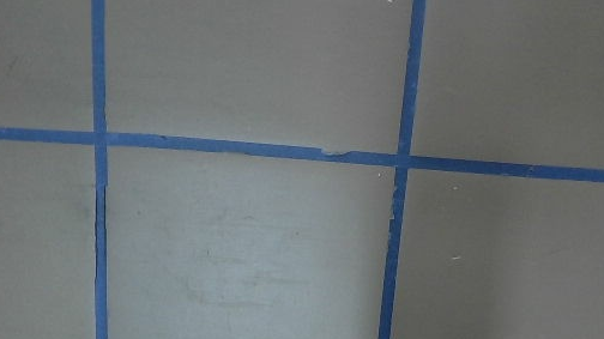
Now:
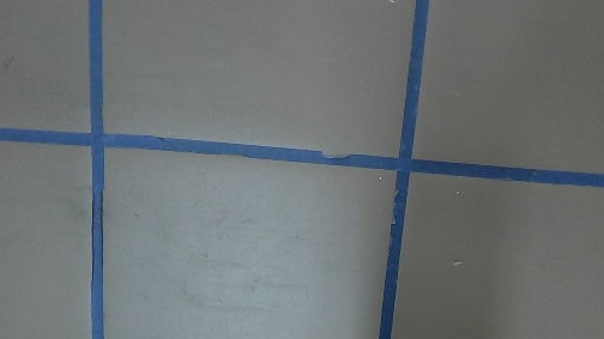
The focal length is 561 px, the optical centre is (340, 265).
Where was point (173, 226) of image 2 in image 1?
[175, 224]
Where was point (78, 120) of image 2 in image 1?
[81, 119]
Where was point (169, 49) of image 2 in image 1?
[170, 49]
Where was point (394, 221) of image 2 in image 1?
[393, 216]
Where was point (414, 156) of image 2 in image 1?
[412, 152]
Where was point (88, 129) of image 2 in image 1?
[90, 129]
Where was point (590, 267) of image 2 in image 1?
[586, 261]
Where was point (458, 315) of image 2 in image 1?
[456, 310]
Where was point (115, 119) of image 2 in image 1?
[118, 118]
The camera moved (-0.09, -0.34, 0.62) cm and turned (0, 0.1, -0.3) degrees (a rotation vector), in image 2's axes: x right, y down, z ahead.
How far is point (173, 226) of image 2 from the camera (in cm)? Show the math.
In image 1: (175, 224)
Lens distortion: small
Corrected for the turn = (175, 224) rotated by (0, -0.1, 0.3) degrees = (174, 223)
Disparity in y = 223 − 226 = -3 px, too small to triangulate
Depth by eye ≈ 44.0 cm
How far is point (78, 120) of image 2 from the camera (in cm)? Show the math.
In image 1: (81, 119)
Lens distortion: small
Corrected for the turn = (81, 119) rotated by (0, -0.1, 0.3) degrees = (81, 118)
Disparity in x = 81 − 78 = 3 px, too small to triangulate
Depth by eye ≈ 42.5 cm
